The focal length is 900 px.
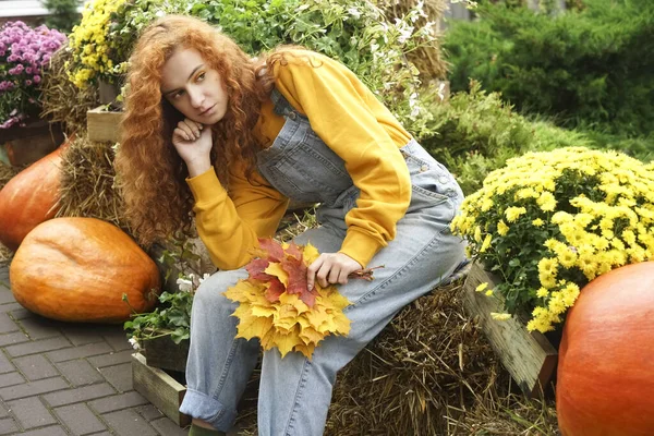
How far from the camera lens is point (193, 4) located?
12.5 feet

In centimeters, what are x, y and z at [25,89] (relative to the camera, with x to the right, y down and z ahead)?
(-177, -75, 527)

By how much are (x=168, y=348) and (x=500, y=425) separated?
4.68 ft

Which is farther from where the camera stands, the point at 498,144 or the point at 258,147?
the point at 498,144

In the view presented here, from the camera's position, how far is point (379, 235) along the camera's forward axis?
264 cm

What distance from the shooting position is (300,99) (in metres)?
2.78

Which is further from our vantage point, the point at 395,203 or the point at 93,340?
the point at 93,340

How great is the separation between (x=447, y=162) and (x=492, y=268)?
1.83 metres

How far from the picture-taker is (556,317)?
2328 millimetres

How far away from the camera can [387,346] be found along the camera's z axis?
2875 millimetres

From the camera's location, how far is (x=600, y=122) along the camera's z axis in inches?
244

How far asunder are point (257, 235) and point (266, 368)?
61 cm

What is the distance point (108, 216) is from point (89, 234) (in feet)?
1.13

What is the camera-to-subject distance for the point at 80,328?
13.7 feet

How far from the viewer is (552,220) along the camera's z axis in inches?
95.4

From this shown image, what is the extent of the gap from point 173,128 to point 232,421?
97cm

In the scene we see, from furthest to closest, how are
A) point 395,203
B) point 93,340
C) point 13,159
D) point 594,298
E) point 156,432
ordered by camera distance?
1. point 13,159
2. point 93,340
3. point 156,432
4. point 395,203
5. point 594,298

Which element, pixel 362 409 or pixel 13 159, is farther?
pixel 13 159

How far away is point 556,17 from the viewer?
6.62 meters

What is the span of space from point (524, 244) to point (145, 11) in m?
2.47

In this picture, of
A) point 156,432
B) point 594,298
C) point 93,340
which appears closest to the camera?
point 594,298

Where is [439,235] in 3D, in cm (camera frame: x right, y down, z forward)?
(36, 6, 284)

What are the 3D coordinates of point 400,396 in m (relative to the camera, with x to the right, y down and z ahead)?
(0.24, 0.58, 2.90)
